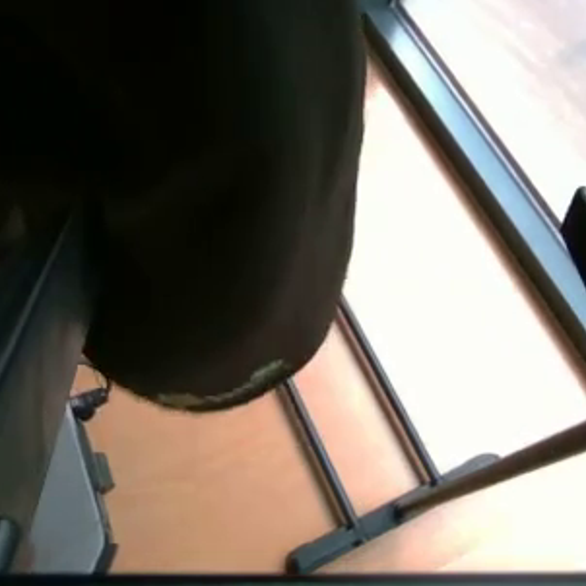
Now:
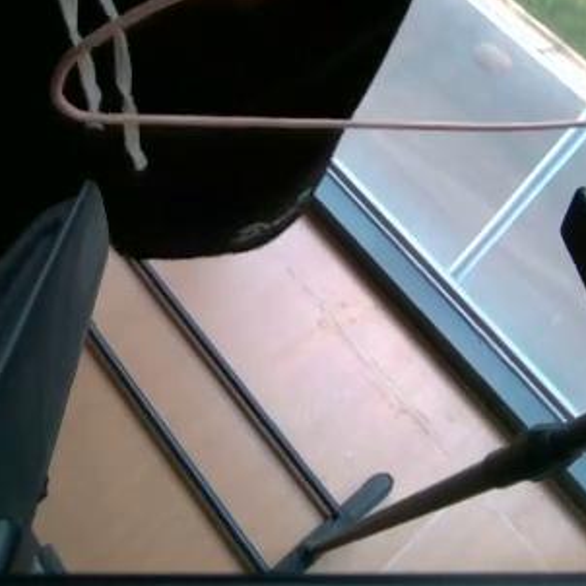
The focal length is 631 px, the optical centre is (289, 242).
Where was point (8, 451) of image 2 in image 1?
on the gripper
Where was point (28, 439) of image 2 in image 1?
on the gripper
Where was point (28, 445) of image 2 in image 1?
on the gripper
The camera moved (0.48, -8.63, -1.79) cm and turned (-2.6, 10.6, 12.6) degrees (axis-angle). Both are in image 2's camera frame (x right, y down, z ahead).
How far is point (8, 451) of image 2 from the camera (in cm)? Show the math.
Match in image 1: it moves with the camera, so can't triangulate
Depth ≈ 10.1 cm
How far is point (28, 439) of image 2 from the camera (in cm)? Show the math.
Match in image 1: it moves with the camera, so can't triangulate
Depth ≈ 10.9 cm
